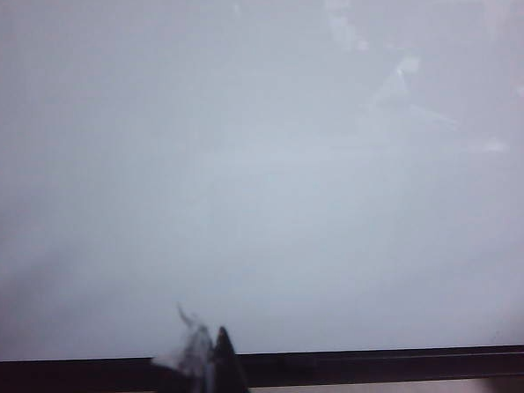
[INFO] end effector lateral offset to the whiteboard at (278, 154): 0.032 metres right
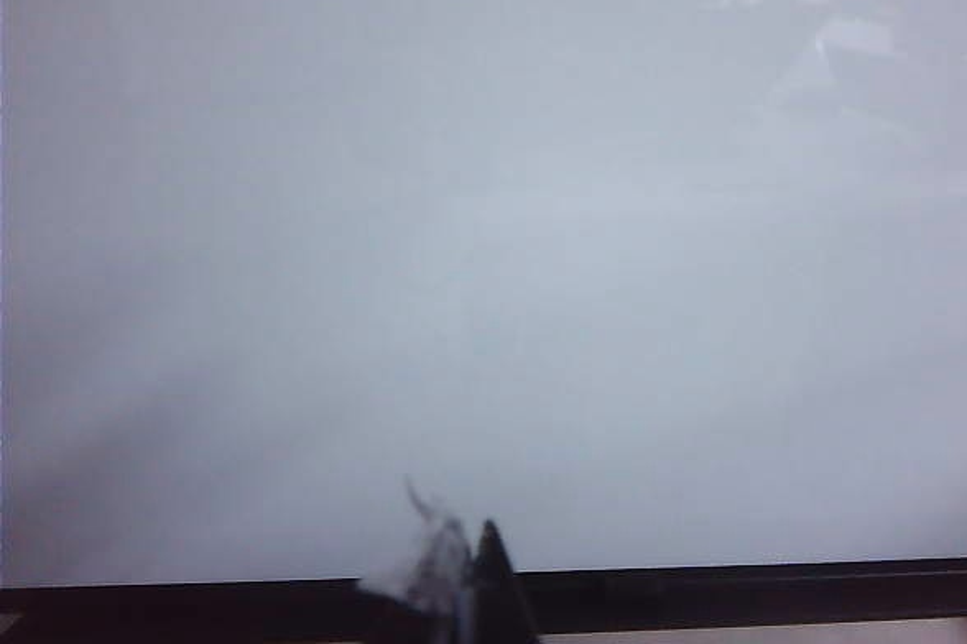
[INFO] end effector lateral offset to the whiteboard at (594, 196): 0.032 metres right
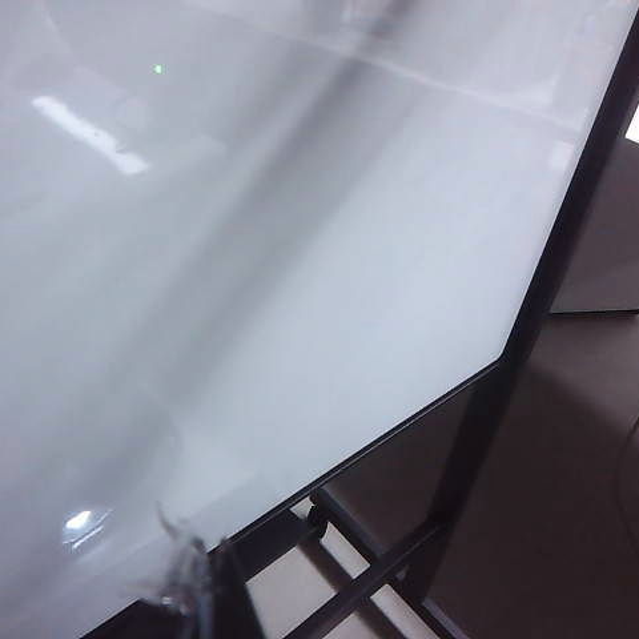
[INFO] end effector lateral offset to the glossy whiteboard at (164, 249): 0.044 metres left
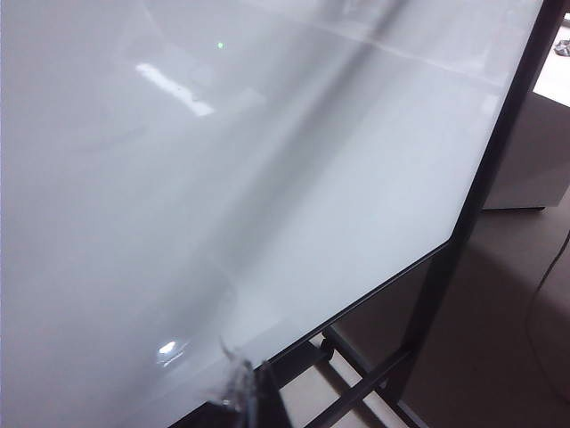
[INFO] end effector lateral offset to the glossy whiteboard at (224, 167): 0.044 metres left
